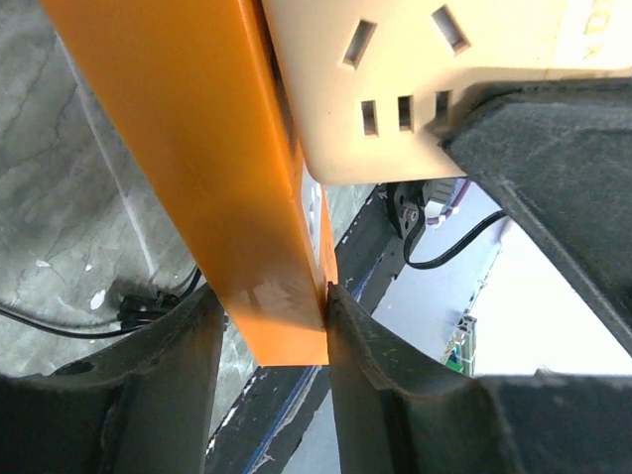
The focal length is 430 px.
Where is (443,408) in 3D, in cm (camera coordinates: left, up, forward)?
(-1.2, -1.7, 4.2)

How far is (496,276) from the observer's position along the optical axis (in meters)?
0.90

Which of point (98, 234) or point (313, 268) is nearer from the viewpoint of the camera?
point (313, 268)

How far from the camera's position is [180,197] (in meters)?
0.09

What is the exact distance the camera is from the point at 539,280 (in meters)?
0.88

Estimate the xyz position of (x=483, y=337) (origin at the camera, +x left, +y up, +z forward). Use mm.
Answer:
(-328, -197, 853)

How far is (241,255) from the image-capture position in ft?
0.36

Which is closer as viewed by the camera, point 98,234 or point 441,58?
point 441,58

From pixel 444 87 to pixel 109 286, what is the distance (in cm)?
15.0

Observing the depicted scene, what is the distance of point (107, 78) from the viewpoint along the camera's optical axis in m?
0.07

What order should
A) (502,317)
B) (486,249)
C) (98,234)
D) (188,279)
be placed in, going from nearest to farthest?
(98,234) → (188,279) → (486,249) → (502,317)

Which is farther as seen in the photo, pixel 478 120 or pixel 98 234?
pixel 98 234

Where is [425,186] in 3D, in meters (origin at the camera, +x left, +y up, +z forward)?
(-0.098, 0.045, 0.391)

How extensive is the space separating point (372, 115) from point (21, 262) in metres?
0.13

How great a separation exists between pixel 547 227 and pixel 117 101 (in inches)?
3.21

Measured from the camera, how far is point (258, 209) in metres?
0.09

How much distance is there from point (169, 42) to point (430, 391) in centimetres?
6.6

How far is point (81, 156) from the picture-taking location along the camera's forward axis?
0.14 meters

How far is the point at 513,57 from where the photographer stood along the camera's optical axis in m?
0.07

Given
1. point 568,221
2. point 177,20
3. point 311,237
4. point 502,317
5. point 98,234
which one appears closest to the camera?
point 177,20

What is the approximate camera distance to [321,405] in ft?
1.22

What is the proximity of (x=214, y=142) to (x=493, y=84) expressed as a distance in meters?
0.05

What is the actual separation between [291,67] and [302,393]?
0.30 m
